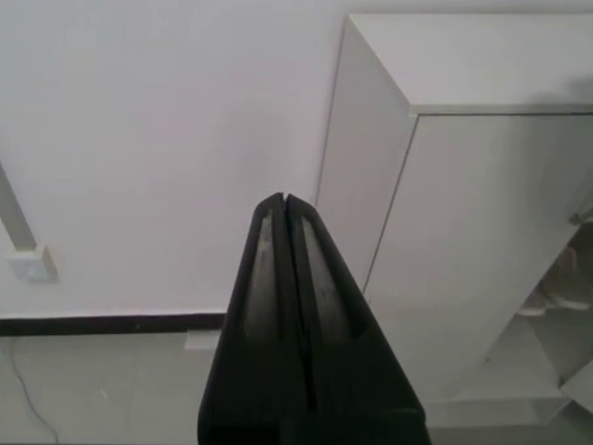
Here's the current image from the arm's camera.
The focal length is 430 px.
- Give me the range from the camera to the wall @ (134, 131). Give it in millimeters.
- 710 millimeters
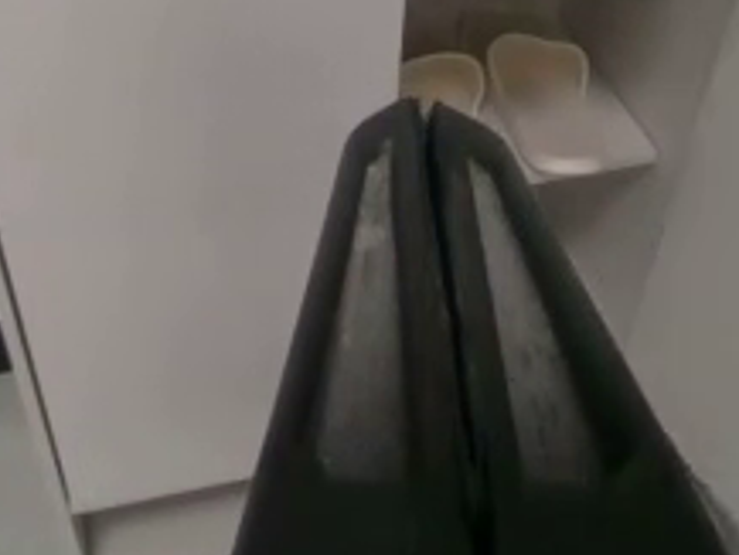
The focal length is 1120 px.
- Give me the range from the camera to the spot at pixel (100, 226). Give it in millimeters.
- 687 millimeters
